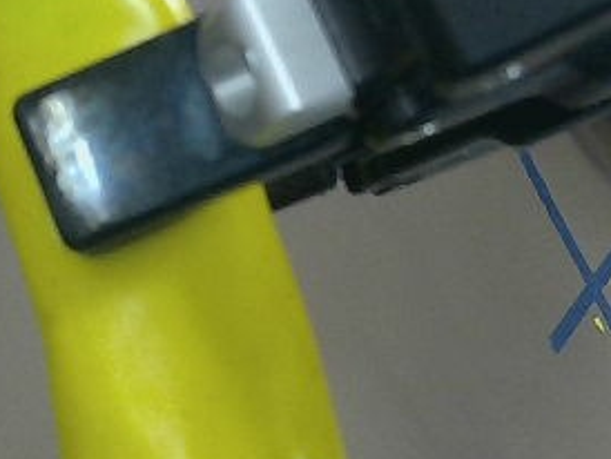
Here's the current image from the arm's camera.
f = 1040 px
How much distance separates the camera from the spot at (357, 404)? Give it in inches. It's roughly 17.0 inches from the lens.
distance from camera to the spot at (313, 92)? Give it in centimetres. I'd say 11.1 centimetres.
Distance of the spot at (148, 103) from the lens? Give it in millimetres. Looks like 121 millimetres.
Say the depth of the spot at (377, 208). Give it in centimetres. The depth is 46.9 centimetres.
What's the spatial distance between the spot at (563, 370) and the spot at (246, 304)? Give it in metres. It's about 0.430 metres.
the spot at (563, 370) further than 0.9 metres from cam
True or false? False
